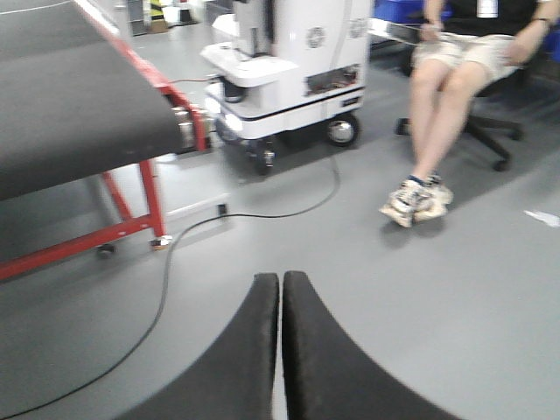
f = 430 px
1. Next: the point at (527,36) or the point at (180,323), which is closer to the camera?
The point at (180,323).
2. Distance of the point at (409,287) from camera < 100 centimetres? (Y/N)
N.
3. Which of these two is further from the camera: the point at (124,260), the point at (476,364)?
The point at (124,260).
